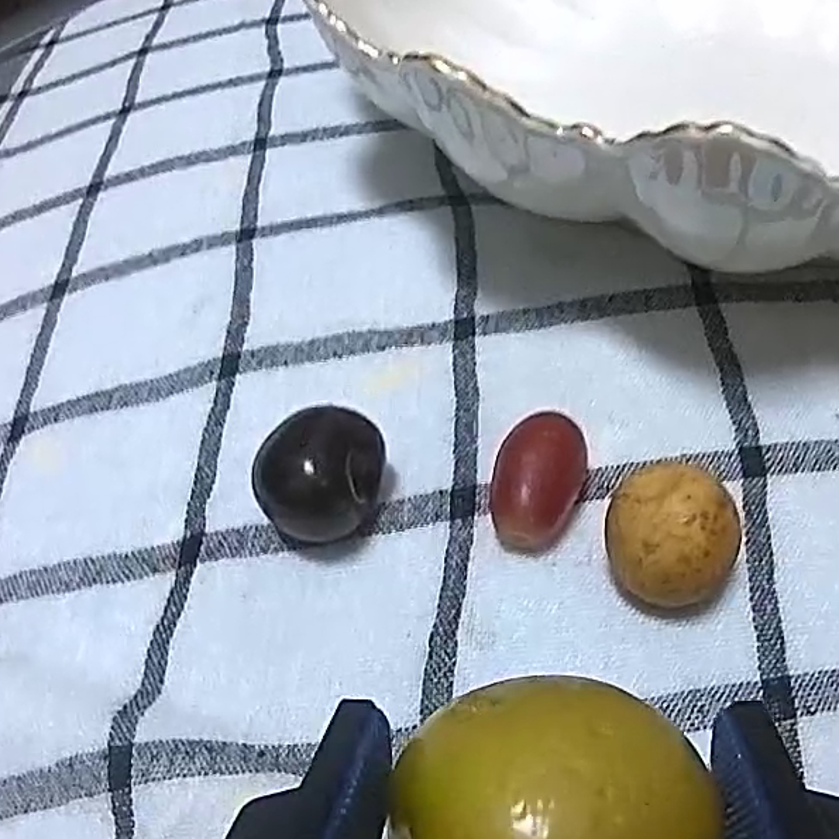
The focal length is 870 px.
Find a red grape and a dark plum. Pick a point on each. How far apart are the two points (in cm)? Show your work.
Red grape: at (540, 481), depth ≈ 16.9 cm
Dark plum: at (317, 477), depth ≈ 16.3 cm
Gap across the image ≈ 4.3 cm
Depth gap = 16.9 − 16.3 = 0.6 cm
Straight-line distance = √(gap across the image² + depth gap²) = √(4.3² + 0.6²) = 4.3 cm
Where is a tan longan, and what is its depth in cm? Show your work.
Location: (674, 533)
Edge pixels: (674, 463), (674, 612)
Size in the image = 612 − 463 = 149 px
Physical size ≈ 2.7 cm
Depth = focal length × physical size ÷ size in the image = 870 × 2.7 ÷ 149 = 15.8 cm
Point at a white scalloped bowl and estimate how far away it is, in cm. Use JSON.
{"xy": [759, 143], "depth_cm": 14.0}
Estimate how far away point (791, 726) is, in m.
0.15
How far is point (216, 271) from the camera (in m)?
0.23
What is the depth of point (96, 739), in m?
0.15
